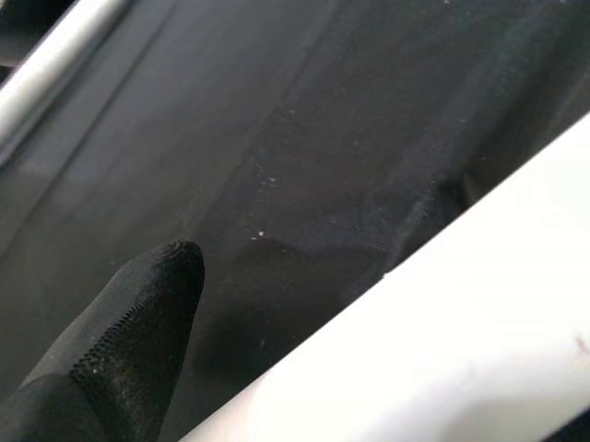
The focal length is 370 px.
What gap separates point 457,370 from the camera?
6.1 cm

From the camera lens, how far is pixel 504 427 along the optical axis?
61mm

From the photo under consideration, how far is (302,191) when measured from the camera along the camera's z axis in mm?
115

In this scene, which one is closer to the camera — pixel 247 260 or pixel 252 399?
pixel 252 399

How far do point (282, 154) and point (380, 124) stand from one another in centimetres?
3.6

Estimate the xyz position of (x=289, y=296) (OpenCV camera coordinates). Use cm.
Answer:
(-0.2, 2.2, 10.5)

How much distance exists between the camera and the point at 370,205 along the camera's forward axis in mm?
102

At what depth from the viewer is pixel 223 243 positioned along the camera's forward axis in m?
0.122

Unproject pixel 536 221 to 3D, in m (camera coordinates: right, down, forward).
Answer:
(0.042, 0.001, 0.065)

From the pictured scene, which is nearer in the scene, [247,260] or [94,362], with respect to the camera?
[94,362]

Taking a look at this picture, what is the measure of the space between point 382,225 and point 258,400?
53 mm

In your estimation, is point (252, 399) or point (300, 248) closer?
point (252, 399)

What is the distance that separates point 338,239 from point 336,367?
4.3 centimetres

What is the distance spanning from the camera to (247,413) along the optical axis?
0.222ft

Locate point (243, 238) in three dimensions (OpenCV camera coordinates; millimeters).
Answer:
(-17, 7, 119)

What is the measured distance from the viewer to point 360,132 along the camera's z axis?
4.71 inches

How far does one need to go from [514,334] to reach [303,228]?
0.060 metres

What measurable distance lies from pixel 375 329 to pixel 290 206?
0.055 meters

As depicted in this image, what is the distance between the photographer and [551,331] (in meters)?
0.060

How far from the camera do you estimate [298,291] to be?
10.6 cm

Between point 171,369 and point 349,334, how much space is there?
3.3cm
